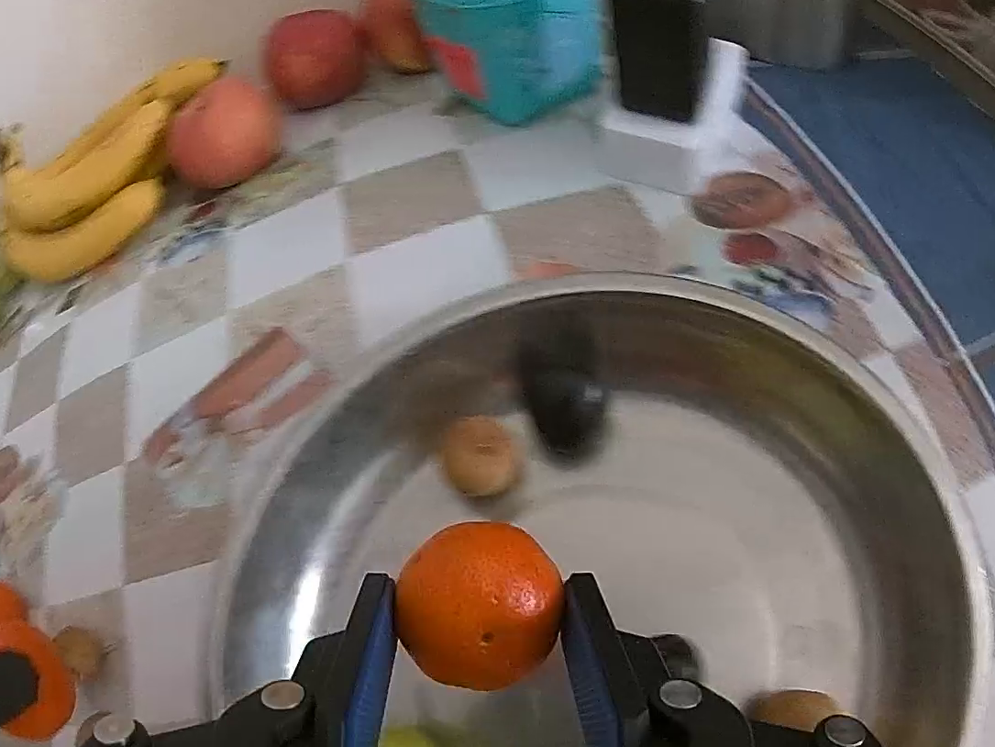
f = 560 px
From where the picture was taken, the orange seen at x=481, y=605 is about 0.11 metres away.
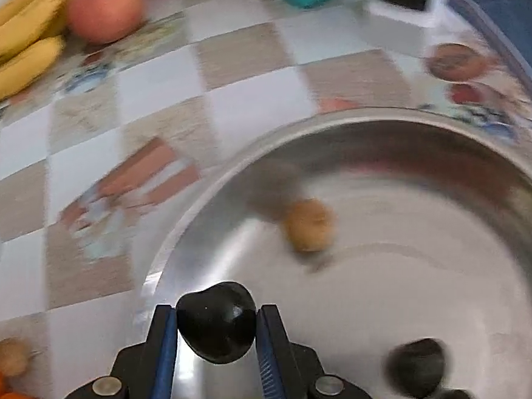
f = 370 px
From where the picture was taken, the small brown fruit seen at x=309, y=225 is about 0.17 metres away.
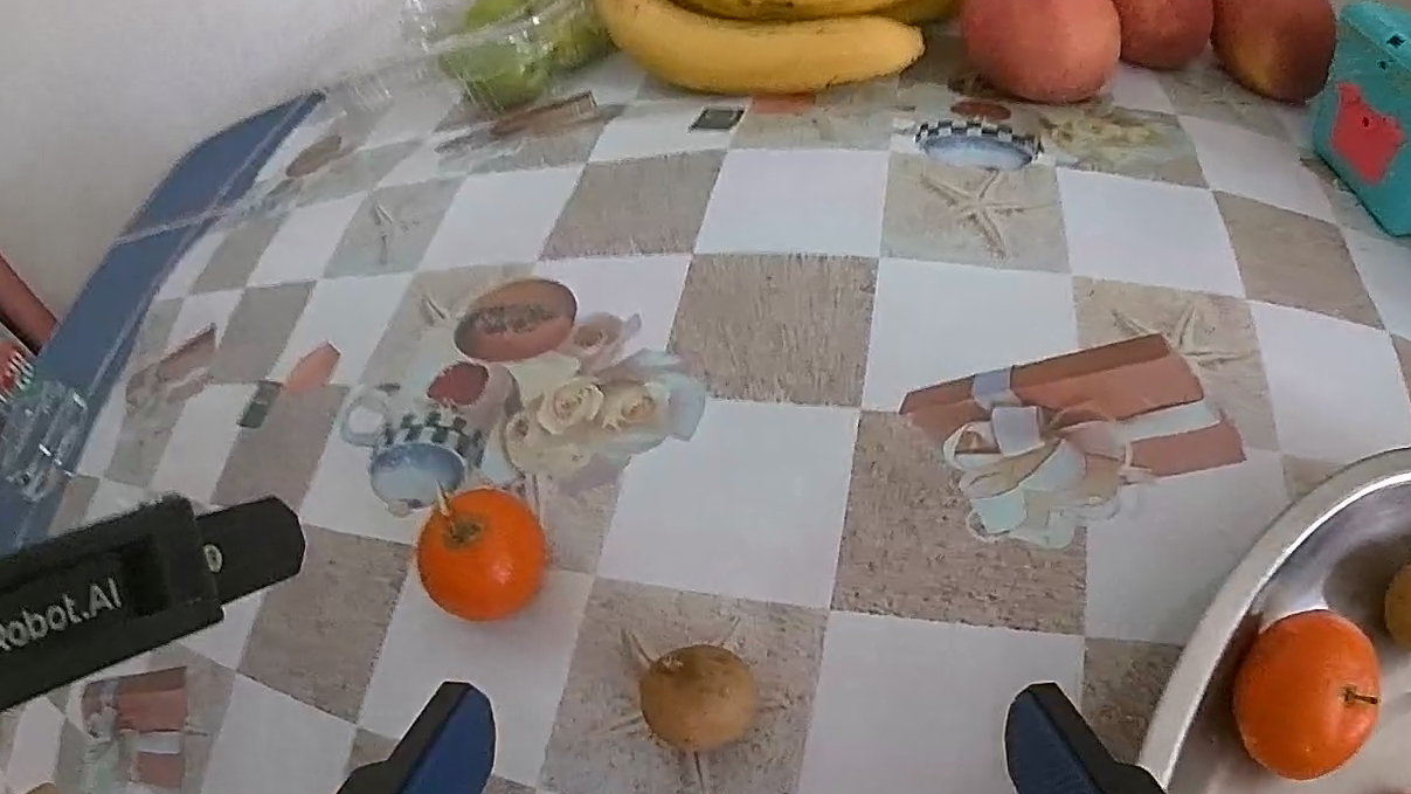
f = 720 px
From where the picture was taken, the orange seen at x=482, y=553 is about 0.18 metres away.
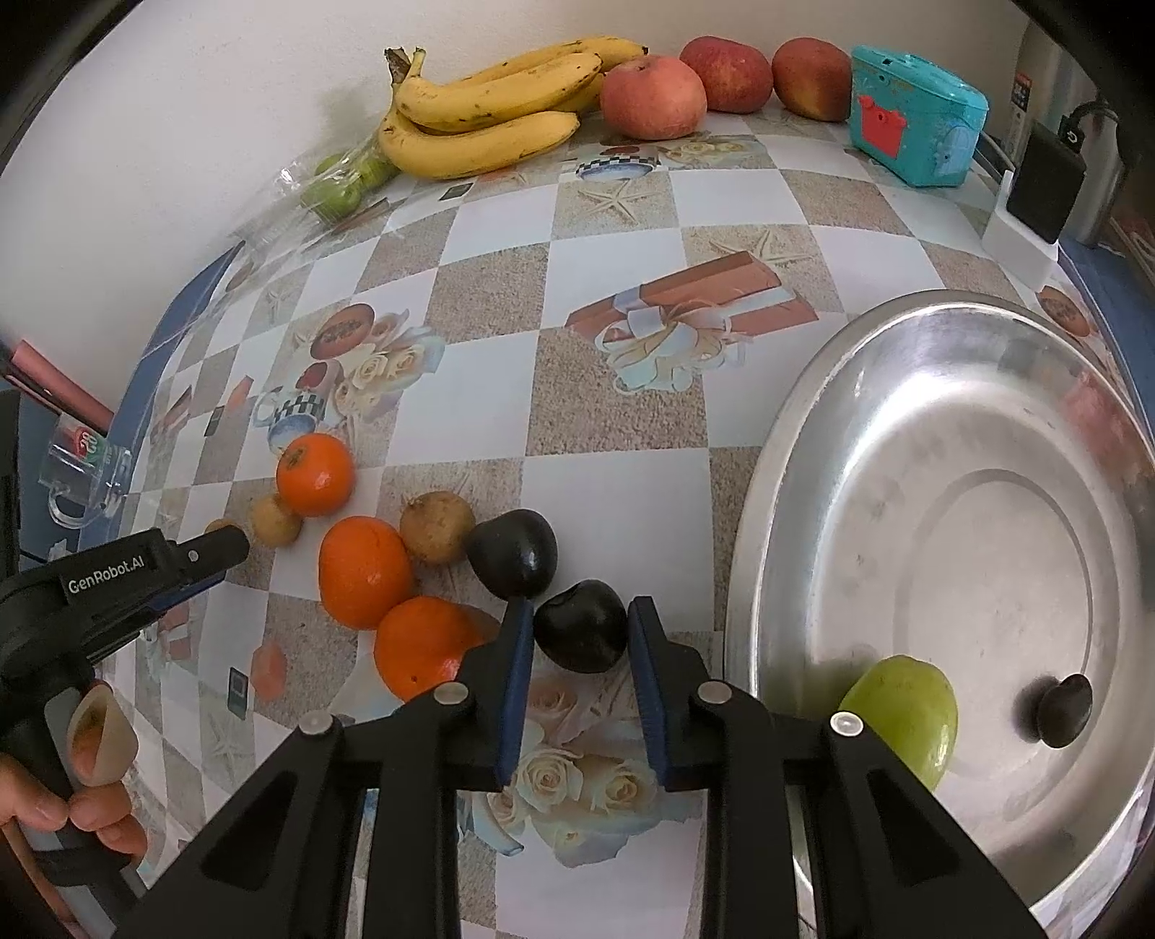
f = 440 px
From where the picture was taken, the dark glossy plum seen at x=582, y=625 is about 0.12 metres away.
